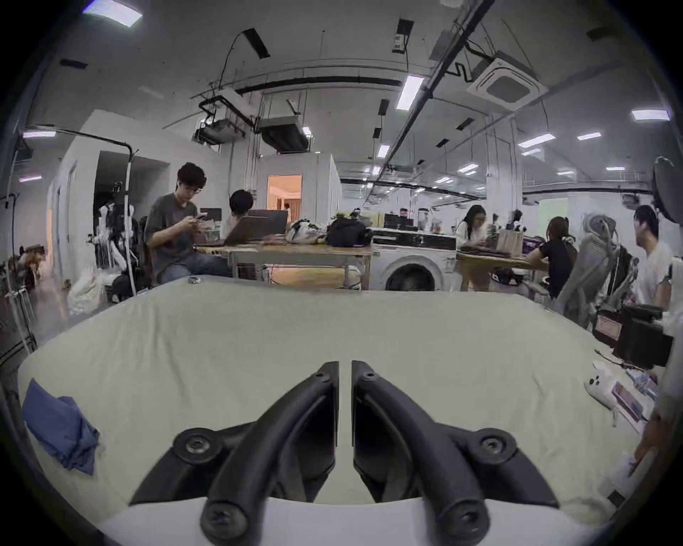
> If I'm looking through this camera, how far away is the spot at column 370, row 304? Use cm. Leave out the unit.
76.9
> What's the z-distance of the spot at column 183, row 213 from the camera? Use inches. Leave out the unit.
43.6
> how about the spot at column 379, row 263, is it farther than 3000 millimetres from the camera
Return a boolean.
false
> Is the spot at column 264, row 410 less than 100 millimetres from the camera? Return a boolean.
false
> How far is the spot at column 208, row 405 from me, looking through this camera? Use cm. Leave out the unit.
24.2
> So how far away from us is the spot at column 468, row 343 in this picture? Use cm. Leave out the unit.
47.7
